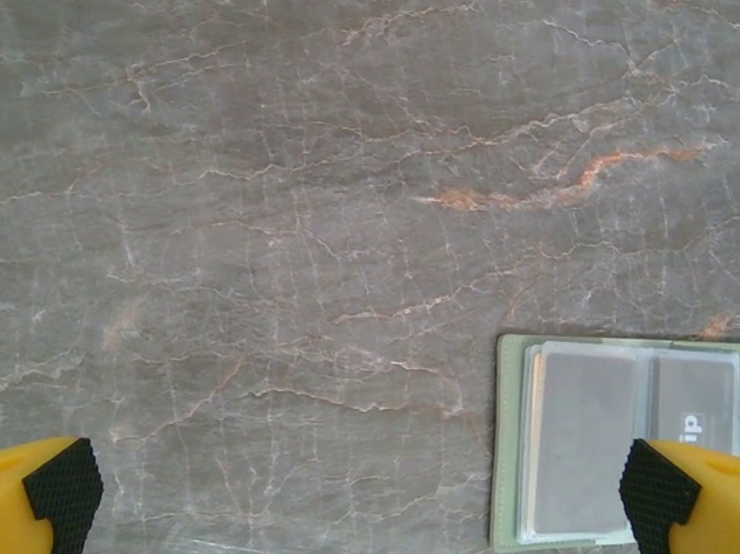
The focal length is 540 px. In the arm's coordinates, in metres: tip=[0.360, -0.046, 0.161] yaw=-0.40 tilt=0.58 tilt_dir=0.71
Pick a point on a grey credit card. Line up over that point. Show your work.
Grey credit card: pixel (695, 383)
Going straight down, the gripper lands at: (269, 365)
Offset right in the image ≈ 0.222 m
Offset up in the image ≈ -0.018 m
Image right, in the arm's axes = (cos(yaw), sin(yaw)) = (cos(-0.40), sin(-0.40)) = (0.921, -0.389)
Image up, in the arm's axes = (-sin(yaw), cos(yaw)) = (0.389, 0.921)
Move = offset right * image right + offset up * image up = 0.222 * (0.921, -0.389) + (-0.018) * (0.389, 0.921) = (0.197, -0.103) m
New position = tip + move = (0.360, -0.046) + (0.197, -0.103) = (0.557, -0.149) m
Distance to move = sqrt(0.197^2 + (-0.103)^2) = 0.222 m
Lined up to begin with (within 0.02 m)? 0.222 >= 0.02, so no
